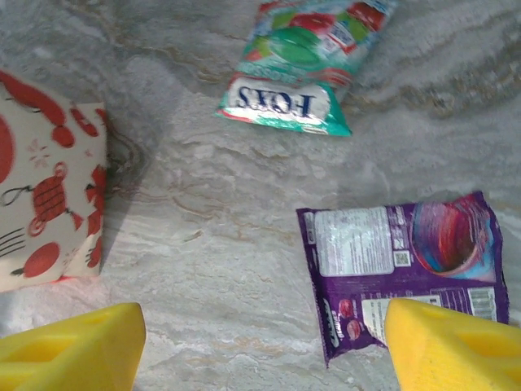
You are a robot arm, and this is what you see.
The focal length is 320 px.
<question>Going left to right through the image, is the red packet at pixel (53,138) the first of the teal packet at pixel (306,48) and the red packet at pixel (53,138) you would count?</question>
<answer>yes</answer>
<question>If this photo were mirrored left-to-right, would the teal packet at pixel (306,48) then appear to the left of the red packet at pixel (53,138)?</question>
<answer>yes</answer>
